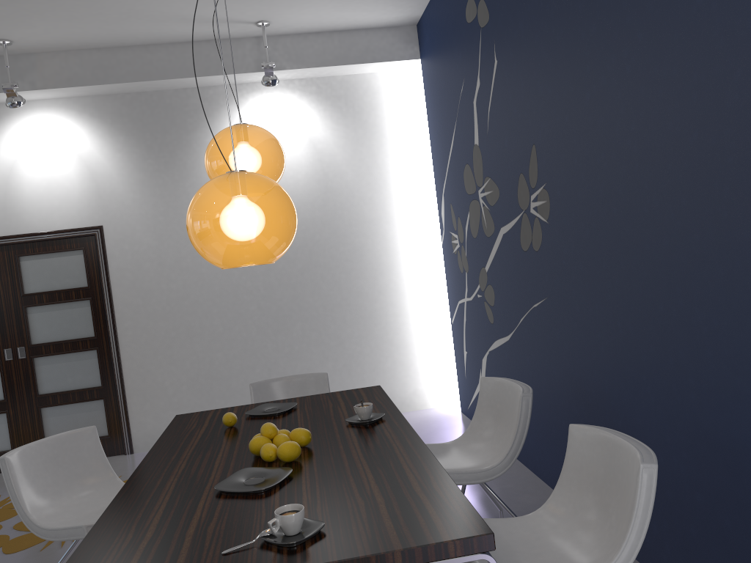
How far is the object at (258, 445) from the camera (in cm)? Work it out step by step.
Opposite edges: (265, 437), (251, 452)
True span ≈ 8.2 cm
Span in the image = √((265 − 251)² + (452 − 437)²) = 21 px
Focal length ≈ 650 px
Depth = focal length × true span ÷ span in the image = 650 × 8.2 ÷ 21 = 253.8 cm
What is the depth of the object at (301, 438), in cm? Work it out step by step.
Opposite edges: (289, 436), (311, 436)
True span ≈ 8.9 cm
Span in the image = 311 − 289 = 22 px
Depth = focal length × true span ÷ span in the image = 650 × 8.9 ÷ 22 = 263.0 cm
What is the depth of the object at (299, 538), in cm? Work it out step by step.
Opposite edges: (273, 544), (323, 522)
True span ≈ 14.9 cm
Span in the image = √((323 − 273)² + (544 − 522)²) = 55 px
Depth = focal length × true span ÷ span in the image = 650 × 14.9 ÷ 55 = 176.1 cm
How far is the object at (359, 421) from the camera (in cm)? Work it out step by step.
Opposite edges: (345, 419), (384, 415)
True span ≈ 17.3 cm
Span in the image = √((384 − 345)² + (419 − 415)²) = 39 px
Depth = focal length × true span ÷ span in the image = 650 × 17.3 ÷ 39 = 288.3 cm
